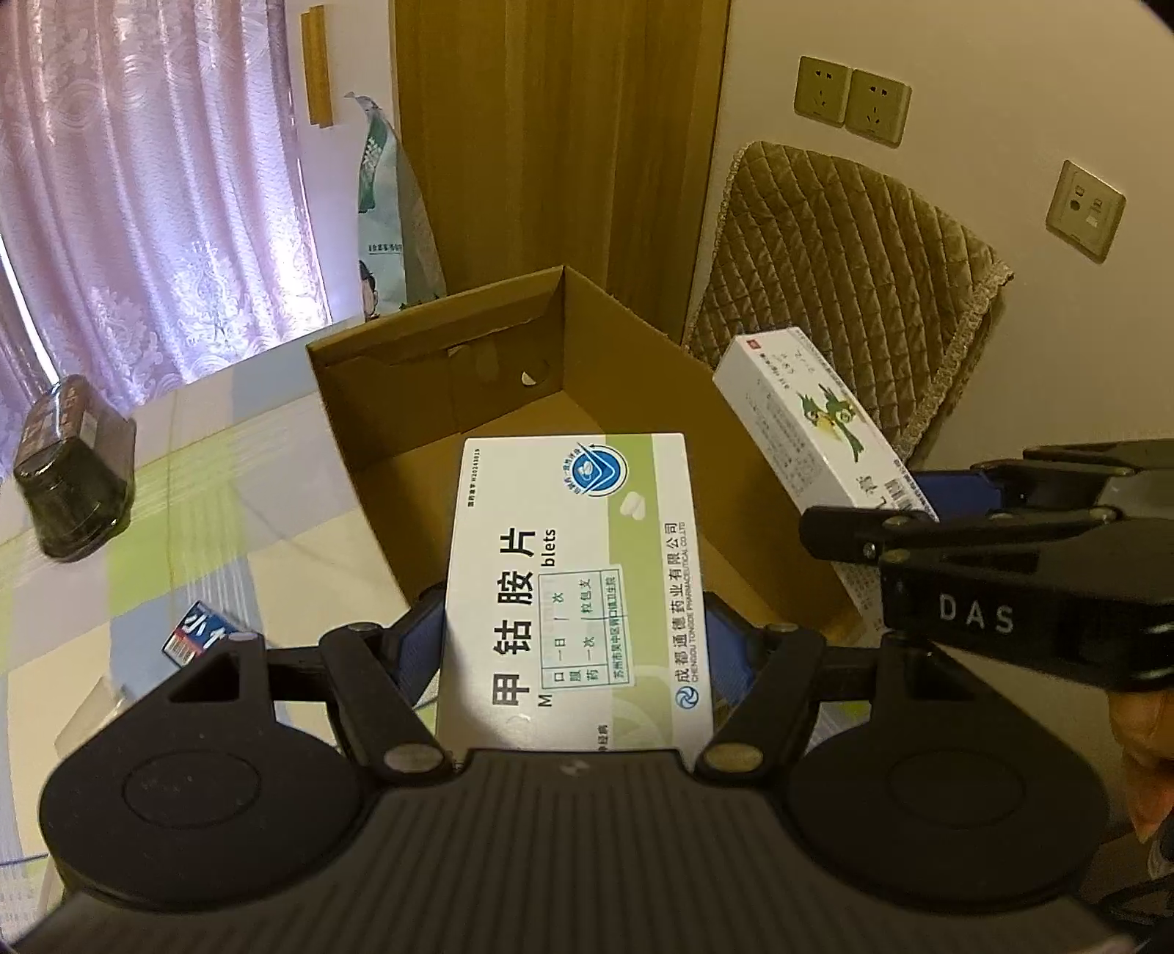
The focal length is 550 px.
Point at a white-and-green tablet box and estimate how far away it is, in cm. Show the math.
Location: (577, 580)
Edge pixels: (446, 592), (702, 601)
Size in the image = √((702 - 446)² + (601 - 592)²) = 256 px
Real size ≈ 6.8 cm
Depth = focal length × real size / size in the image = 550 × 6.8 / 256 = 14.6 cm
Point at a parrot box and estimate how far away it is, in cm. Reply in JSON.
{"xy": [815, 419], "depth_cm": 18.5}
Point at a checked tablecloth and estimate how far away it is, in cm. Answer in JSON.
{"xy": [221, 529], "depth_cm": 38.0}
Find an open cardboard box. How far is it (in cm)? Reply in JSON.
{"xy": [441, 353], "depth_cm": 39.9}
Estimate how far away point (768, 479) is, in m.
0.309
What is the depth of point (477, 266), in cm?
66.4
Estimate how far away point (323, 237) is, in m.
1.120
